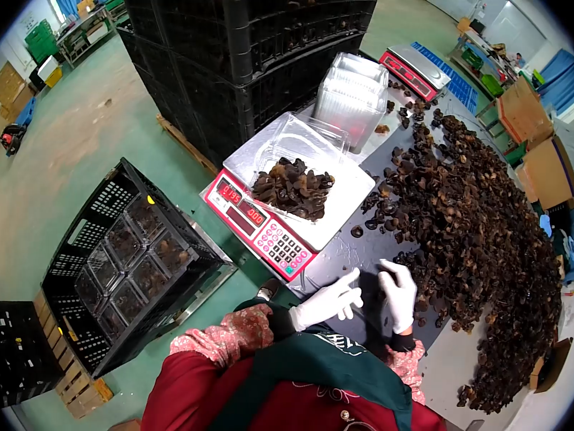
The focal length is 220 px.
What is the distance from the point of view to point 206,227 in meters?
1.33

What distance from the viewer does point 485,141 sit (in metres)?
0.73

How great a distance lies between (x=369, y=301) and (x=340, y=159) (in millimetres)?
372

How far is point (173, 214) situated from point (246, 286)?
0.72 meters

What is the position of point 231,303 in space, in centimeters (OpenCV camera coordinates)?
(-33.1, 51.8, 120.0)

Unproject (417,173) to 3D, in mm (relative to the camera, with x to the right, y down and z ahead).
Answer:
(395, -131, 572)

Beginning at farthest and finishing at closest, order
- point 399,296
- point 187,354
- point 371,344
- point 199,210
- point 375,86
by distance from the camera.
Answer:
point 199,210 > point 375,86 > point 371,344 > point 399,296 > point 187,354

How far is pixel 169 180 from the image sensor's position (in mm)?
1341

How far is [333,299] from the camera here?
364mm

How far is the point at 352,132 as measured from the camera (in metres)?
0.54

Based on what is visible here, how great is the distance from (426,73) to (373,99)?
1.939 ft

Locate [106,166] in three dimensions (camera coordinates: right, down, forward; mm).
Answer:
(-1419, -407, 1262)

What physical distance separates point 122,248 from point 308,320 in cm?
67.2

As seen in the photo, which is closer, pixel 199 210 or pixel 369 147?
pixel 369 147

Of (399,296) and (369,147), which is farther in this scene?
(369,147)

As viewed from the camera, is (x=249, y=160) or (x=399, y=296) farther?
(x=249, y=160)

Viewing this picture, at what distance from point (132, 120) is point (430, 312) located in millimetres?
2286

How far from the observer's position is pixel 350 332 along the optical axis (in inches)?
19.66

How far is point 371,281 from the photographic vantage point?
530 mm

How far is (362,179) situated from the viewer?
0.49m

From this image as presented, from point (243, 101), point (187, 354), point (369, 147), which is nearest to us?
point (187, 354)

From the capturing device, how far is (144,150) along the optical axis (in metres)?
1.34

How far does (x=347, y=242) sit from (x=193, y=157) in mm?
1215
